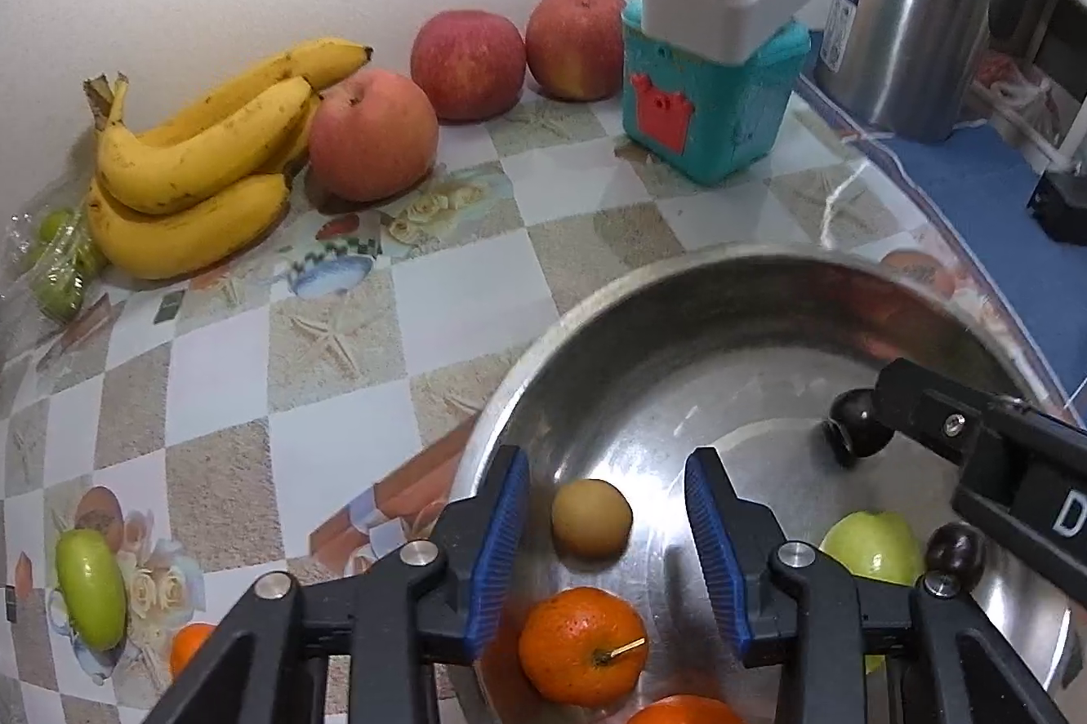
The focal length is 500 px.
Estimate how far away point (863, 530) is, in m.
0.128
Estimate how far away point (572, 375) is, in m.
0.167
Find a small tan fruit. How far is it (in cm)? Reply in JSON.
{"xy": [591, 517], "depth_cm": 14.5}
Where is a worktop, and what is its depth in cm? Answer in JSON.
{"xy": [210, 357], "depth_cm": 19.0}
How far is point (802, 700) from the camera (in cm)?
4.6
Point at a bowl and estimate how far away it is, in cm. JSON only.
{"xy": [675, 291], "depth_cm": 18.2}
